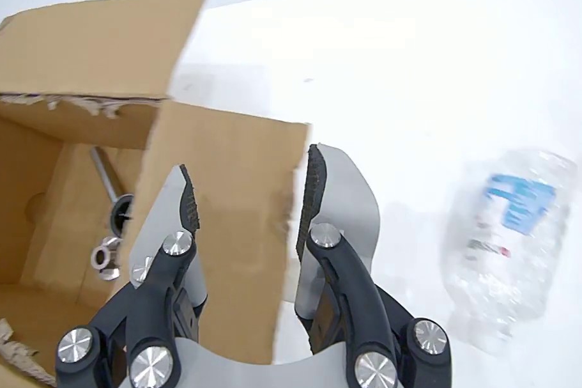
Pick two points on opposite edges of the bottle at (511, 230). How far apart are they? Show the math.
True size ≈ 19.2 cm
Endpoints: (481, 347), (533, 150)
Size in the image = √((533 - 481)² + (347 - 150)²) = 204 px
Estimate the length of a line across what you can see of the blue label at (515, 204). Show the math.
True size ≈ 4.6 cm
Endpoints: (506, 227), (526, 179)
Size in the image = √((526 - 506)² + (227 - 179)²) = 52 px
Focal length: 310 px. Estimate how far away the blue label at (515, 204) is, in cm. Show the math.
Distance = focal length × true size / size in the image = 310 × 4.6 / 52 = 27.4 cm
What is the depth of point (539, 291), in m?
0.25
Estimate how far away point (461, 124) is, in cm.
34.1
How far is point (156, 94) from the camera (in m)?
0.25
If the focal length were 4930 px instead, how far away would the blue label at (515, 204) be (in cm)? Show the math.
Distance = focal length × true size / size in the image = 4930 × 4.6 / 52 = 436.1 cm
